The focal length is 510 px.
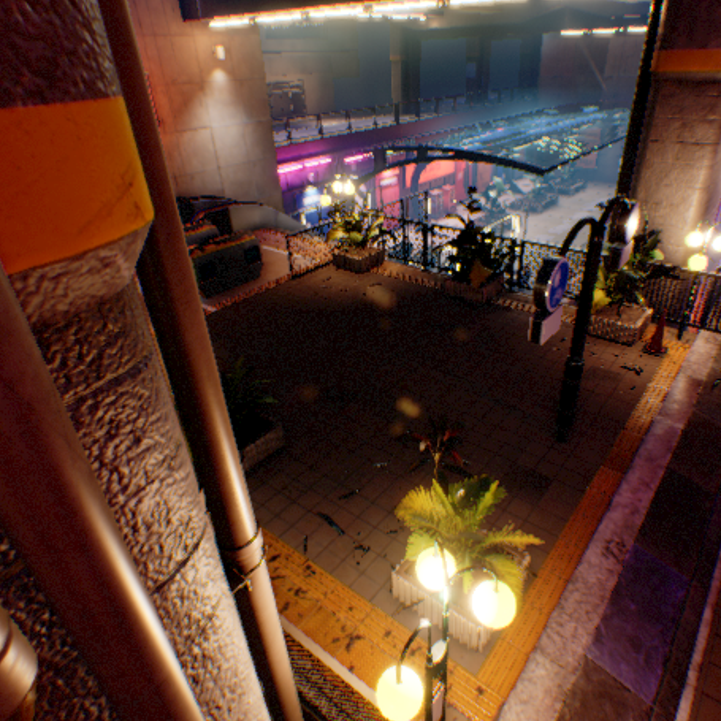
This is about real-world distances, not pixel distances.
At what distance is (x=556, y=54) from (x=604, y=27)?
1133cm

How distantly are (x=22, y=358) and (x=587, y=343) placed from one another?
10176mm

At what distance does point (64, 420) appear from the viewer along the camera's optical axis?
108 centimetres

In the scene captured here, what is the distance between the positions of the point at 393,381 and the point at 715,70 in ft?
25.7

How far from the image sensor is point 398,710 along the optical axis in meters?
2.91

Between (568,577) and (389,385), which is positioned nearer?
(568,577)

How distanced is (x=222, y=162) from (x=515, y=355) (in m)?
16.1

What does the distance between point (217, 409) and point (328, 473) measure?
5012 millimetres

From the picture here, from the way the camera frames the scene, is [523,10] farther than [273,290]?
Yes

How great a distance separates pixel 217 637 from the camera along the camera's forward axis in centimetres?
221

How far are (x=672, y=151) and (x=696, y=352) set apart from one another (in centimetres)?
394

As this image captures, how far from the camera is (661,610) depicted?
16.7ft

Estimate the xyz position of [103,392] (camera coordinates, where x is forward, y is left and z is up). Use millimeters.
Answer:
(1486, 716, -90)

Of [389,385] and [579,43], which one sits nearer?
[389,385]

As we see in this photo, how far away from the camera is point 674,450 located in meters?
6.93

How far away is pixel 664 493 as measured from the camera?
20.7 feet

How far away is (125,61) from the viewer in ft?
5.42

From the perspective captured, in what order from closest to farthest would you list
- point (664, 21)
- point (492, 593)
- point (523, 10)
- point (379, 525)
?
1. point (492, 593)
2. point (379, 525)
3. point (664, 21)
4. point (523, 10)

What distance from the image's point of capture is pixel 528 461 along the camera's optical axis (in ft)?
23.1

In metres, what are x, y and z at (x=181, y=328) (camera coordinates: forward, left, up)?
(2.10, 0.71, 0.13)

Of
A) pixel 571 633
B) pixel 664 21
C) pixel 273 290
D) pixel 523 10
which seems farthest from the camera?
pixel 523 10

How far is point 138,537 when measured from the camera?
171cm

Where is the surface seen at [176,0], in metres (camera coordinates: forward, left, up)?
(17.69, 6.15, 12.20)
